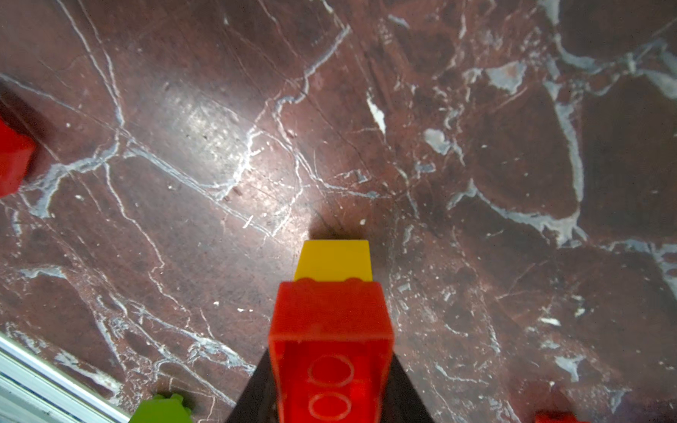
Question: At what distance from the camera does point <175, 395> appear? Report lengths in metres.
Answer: Roughly 0.198 metres

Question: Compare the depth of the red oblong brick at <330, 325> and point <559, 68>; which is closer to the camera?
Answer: The red oblong brick at <330, 325>

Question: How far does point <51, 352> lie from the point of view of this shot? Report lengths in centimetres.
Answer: Roughly 18.7 centimetres

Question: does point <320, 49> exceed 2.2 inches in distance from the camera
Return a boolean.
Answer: True

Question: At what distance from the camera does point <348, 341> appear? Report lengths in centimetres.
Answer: Roughly 6.7 centimetres

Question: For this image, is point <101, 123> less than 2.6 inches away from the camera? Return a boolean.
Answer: False

